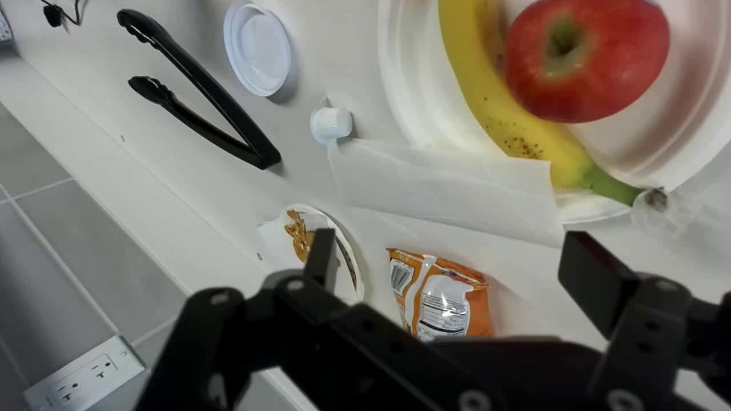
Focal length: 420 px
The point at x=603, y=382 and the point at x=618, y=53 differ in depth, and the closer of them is the point at x=603, y=382.
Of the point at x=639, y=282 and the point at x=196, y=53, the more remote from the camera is the point at x=196, y=53.
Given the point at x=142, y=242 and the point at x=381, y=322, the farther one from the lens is the point at x=142, y=242.
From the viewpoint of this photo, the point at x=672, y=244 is 25.7 centimeters away.
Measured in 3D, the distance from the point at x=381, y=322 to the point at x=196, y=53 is 53.3 centimeters.
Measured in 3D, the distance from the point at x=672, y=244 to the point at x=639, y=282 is 17.1 centimeters.
